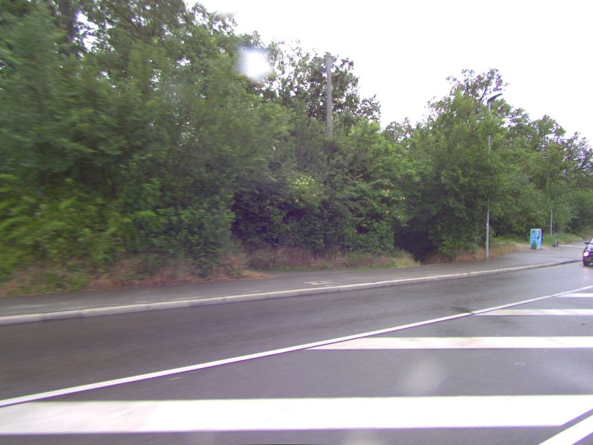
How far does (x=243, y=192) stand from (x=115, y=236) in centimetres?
527

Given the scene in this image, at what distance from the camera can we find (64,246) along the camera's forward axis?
854 cm

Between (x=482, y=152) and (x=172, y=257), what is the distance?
1466 centimetres

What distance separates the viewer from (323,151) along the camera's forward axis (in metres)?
16.7

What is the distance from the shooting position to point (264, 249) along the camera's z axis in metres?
14.8

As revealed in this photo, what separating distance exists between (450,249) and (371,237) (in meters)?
5.74

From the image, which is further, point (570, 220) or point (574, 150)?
point (574, 150)

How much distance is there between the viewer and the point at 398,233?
24.3 m

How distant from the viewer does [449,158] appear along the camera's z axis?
57.3ft

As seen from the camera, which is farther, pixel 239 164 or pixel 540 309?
pixel 239 164

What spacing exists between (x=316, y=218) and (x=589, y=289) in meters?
8.81

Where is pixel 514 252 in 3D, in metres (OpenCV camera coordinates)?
(12.42, 1.64, 21.26)

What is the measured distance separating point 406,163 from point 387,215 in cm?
372

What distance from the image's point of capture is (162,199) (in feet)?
32.8

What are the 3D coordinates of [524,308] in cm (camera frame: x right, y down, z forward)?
(436, 159, 715)

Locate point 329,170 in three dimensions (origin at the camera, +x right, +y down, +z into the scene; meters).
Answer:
(1.35, -2.07, 15.13)

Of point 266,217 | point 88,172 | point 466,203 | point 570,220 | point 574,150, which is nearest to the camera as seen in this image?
point 88,172

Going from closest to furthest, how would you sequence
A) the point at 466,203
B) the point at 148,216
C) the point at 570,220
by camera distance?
the point at 148,216, the point at 466,203, the point at 570,220

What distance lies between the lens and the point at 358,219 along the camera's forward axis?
16413mm

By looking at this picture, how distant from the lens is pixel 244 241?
15.0 meters

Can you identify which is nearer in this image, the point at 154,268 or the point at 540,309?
the point at 540,309

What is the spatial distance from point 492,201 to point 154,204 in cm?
1523

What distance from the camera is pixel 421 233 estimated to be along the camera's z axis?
22366mm
